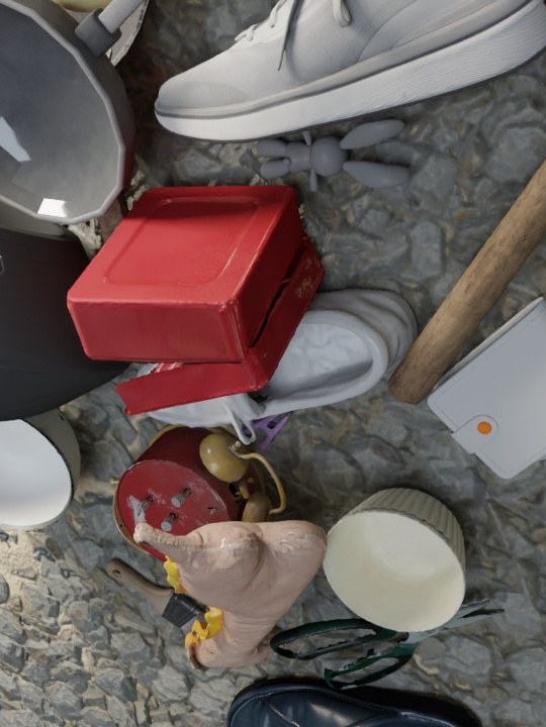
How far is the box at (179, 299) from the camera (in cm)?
64.7
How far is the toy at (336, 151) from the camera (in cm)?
64.2
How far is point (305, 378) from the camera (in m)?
0.689
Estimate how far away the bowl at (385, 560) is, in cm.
74.7
